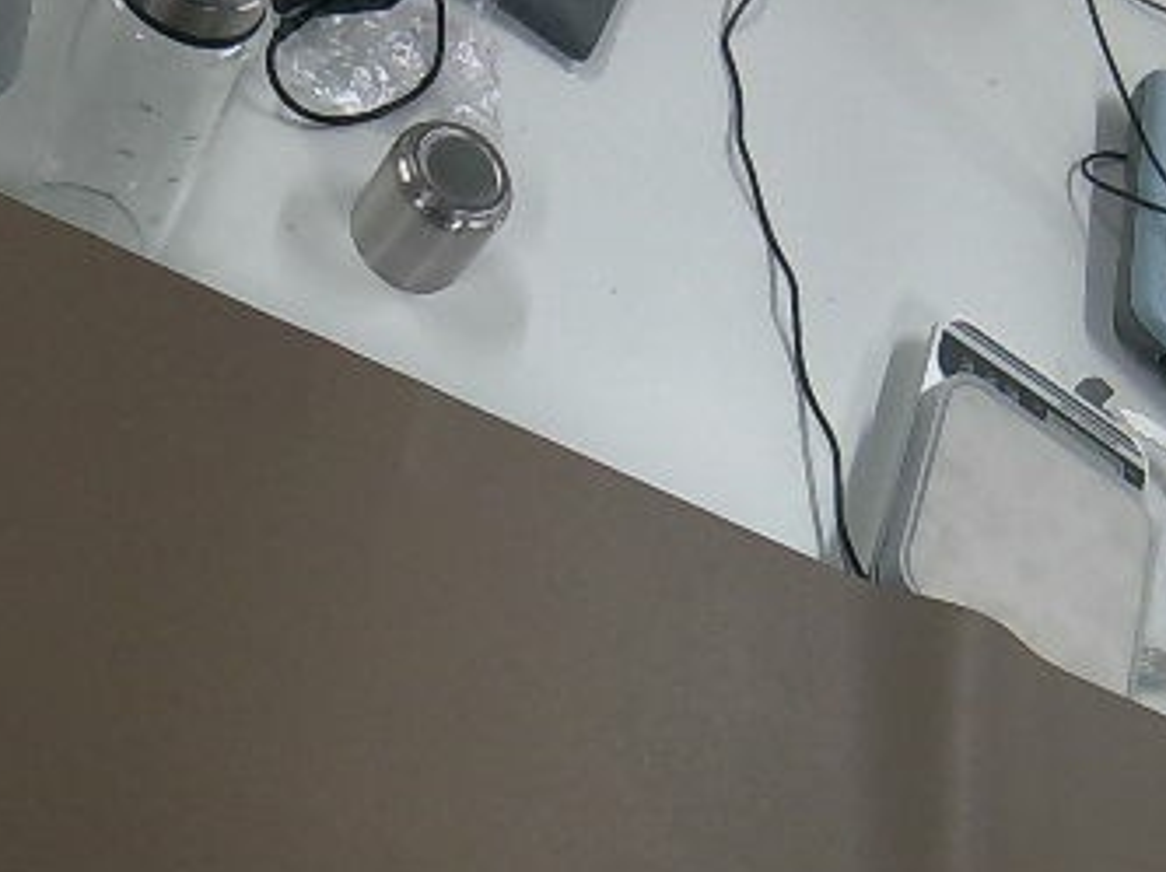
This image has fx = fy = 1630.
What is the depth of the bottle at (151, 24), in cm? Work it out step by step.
Real size ≈ 5.1 cm
Endpoints: (93, 1), (245, 62)
Size in pixels = √((245 - 93)² + (62 - 1)²) = 164 px
Depth = focal length × real size / size in pixels = 1630 × 5.1 / 164 = 50.7 cm
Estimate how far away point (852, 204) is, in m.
0.867
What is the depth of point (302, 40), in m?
0.725
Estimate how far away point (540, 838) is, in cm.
51.8
